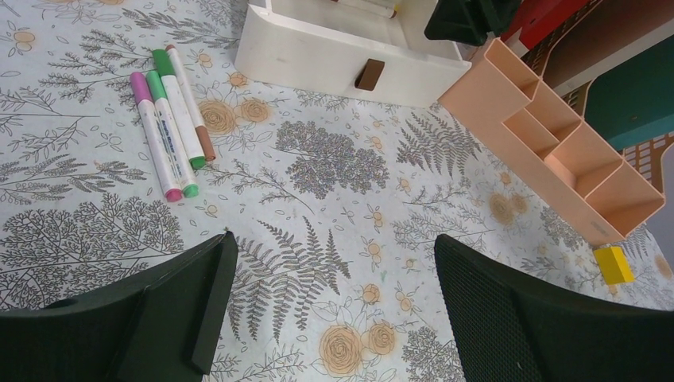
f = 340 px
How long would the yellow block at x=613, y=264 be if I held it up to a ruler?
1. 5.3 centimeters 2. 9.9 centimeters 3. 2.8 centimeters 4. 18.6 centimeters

1

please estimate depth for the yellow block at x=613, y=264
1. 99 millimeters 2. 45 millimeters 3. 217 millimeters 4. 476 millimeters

4

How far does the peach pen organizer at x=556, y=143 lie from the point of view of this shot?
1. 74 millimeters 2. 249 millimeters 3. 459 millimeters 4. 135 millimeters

3

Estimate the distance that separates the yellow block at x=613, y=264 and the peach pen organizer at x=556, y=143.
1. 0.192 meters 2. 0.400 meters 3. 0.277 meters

1

